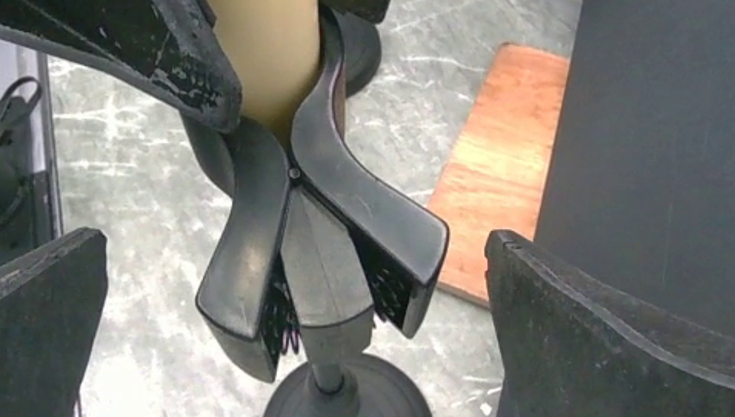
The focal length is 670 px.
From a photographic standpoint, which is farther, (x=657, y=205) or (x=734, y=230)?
(x=657, y=205)

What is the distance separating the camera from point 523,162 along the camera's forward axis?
501 mm

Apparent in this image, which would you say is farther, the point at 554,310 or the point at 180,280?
the point at 180,280

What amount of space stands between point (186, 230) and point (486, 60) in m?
0.28

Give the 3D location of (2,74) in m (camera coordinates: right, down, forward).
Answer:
(-0.337, -0.123, 0.582)

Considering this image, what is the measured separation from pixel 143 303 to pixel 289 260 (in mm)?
364

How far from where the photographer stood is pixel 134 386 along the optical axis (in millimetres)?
449

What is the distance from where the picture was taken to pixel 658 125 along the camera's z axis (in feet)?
1.25

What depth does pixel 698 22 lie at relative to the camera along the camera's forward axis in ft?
1.27

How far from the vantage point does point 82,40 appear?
0.13 meters

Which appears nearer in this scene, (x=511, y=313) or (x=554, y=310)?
(x=554, y=310)

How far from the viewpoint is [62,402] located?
12.2cm

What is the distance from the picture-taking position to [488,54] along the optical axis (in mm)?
567

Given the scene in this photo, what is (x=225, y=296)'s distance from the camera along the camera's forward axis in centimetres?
14.1

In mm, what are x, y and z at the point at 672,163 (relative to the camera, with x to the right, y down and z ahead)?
(158, -24, 357)

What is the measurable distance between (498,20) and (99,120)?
358 millimetres

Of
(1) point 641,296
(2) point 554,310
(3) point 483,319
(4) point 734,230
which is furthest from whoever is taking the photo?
(3) point 483,319

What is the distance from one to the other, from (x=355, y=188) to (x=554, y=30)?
477mm

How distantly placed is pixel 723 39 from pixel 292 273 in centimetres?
31.5

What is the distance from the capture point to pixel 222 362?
455mm

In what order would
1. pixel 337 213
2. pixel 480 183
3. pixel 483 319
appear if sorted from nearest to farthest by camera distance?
1. pixel 337 213
2. pixel 483 319
3. pixel 480 183

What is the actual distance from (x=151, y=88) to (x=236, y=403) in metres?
0.35

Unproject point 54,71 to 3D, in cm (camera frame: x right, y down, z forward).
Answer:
(-28.7, -12.5, 58.2)
